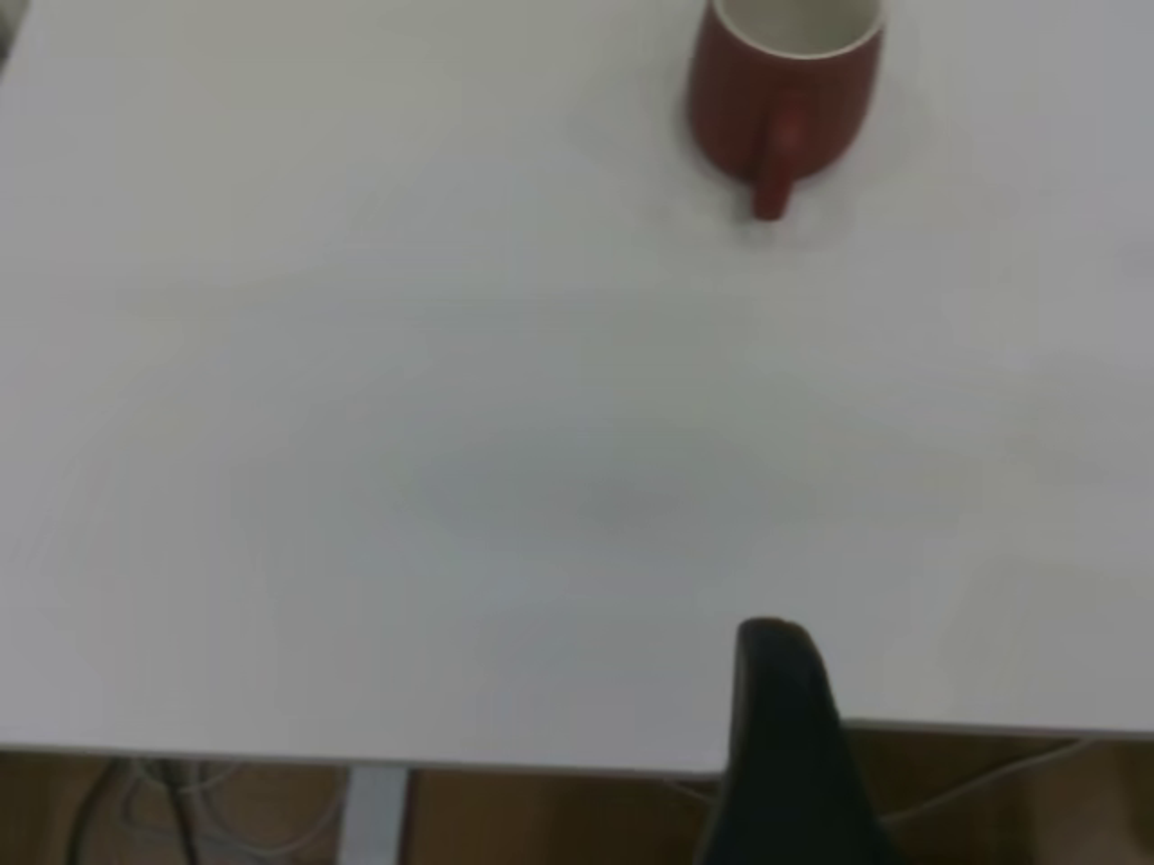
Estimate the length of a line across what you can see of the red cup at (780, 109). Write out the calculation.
Physical size ≈ 8.3 cm
Edges: (689, 109), (866, 109)
Size in pixels = 866 − 689 = 177 px
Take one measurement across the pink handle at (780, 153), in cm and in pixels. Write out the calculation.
Physical size ≈ 5.7 cm
Edges: (769, 221), (791, 95)
Size in pixels = √((791 − 769)² + (221 − 95)²) = 128 px
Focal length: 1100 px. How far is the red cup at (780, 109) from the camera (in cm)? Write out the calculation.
Depth = focal length × physical size / size in pixels = 1100 × 8.3 / 177 = 51.6 cm
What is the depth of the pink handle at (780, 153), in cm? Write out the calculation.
Depth = focal length × physical size / size in pixels = 1100 × 5.7 / 128 = 49.0 cm
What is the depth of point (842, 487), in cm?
46.9
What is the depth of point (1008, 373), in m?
0.49
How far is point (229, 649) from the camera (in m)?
0.45
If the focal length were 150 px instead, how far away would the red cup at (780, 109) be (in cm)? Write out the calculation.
Depth = focal length × physical size / size in pixels = 150 × 8.3 / 177 = 7.0 cm
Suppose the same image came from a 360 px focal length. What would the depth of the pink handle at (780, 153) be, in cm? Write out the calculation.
Depth = focal length × physical size / size in pixels = 360 × 5.7 / 128 = 16.0 cm
